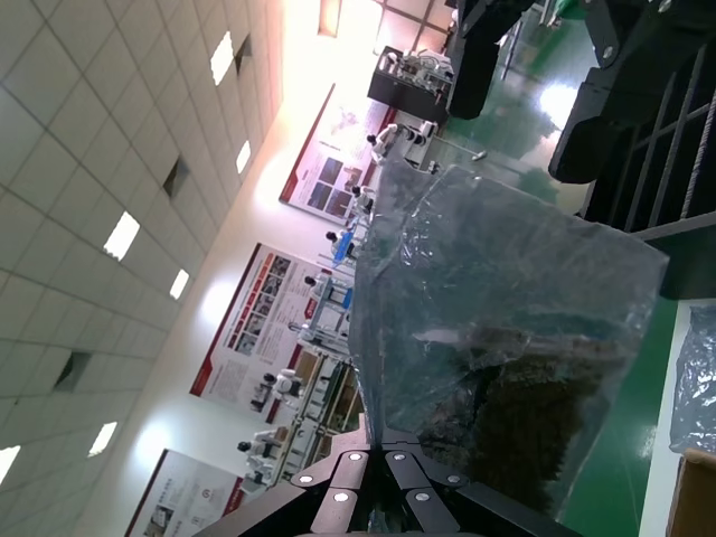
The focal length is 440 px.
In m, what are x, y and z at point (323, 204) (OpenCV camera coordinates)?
(-0.601, -1.203, 8.464)

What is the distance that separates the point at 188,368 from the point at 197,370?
0.17 m

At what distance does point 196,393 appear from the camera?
7671 millimetres

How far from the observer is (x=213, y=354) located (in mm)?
7869

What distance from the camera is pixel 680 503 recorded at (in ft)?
0.95

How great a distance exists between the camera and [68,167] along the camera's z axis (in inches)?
160.00

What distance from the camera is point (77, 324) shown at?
5.12 meters

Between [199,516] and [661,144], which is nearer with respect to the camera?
[661,144]

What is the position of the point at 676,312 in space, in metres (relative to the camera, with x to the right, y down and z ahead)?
(0.409, 0.058, 0.552)

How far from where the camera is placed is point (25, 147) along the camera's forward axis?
3.53m

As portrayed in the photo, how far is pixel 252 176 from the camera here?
865.2cm

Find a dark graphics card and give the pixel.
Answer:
[526,414]

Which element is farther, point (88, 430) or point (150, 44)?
point (88, 430)

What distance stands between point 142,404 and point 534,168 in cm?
737.3

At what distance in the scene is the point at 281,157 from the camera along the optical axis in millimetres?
8723

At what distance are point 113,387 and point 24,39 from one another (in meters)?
5.03

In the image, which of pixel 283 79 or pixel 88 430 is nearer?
pixel 88 430

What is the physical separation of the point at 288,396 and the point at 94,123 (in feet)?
15.82
